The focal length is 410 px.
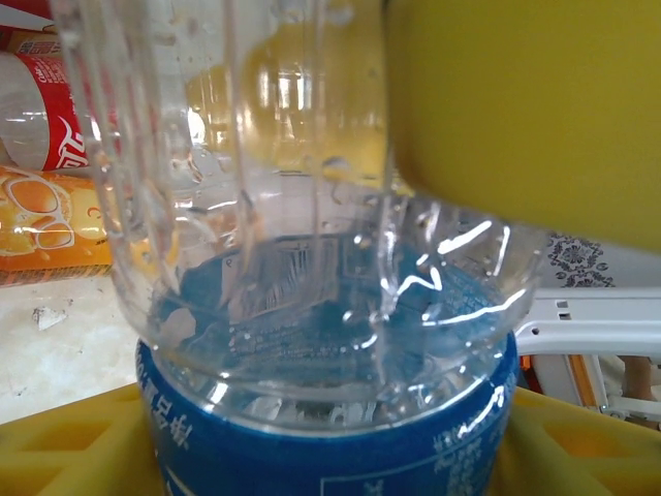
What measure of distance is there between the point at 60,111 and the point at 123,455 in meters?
0.208

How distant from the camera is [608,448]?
0.222 feet

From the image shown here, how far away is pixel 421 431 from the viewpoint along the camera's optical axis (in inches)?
2.24

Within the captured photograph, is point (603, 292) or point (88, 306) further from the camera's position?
point (603, 292)

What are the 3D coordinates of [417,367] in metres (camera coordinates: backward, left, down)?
(-0.063, -0.015, 0.018)

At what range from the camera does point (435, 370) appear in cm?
6.3

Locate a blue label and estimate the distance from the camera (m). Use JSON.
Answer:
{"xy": [331, 434], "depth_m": 0.056}

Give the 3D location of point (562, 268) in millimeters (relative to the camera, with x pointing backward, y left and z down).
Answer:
(-619, -367, 26)

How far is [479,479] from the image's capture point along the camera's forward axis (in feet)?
0.211

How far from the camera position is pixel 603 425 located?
70 mm

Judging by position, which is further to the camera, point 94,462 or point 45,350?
point 45,350

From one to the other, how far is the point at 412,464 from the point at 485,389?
0.017 meters

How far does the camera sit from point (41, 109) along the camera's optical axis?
20.4 centimetres

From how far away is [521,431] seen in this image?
69 mm

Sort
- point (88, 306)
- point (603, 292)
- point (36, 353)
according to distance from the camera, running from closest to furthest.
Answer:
point (36, 353) < point (88, 306) < point (603, 292)

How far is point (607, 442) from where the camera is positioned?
0.223ft

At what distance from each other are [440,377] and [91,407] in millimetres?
63

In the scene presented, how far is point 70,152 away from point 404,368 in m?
0.232
